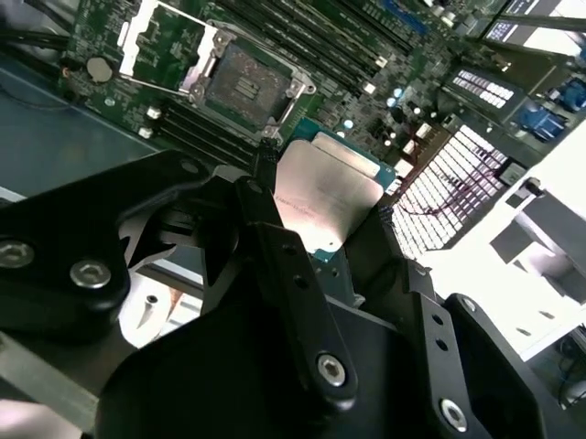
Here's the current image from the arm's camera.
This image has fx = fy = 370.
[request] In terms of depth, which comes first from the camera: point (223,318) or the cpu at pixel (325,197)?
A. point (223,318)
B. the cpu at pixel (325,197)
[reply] A. point (223,318)
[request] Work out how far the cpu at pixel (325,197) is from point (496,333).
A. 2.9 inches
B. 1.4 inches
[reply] A. 2.9 inches
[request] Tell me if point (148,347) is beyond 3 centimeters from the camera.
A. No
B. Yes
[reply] B. Yes
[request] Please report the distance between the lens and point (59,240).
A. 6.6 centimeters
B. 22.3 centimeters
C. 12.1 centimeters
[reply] A. 6.6 centimeters
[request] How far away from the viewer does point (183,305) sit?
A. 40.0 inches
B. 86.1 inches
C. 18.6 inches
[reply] C. 18.6 inches
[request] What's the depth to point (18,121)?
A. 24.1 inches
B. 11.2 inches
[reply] B. 11.2 inches
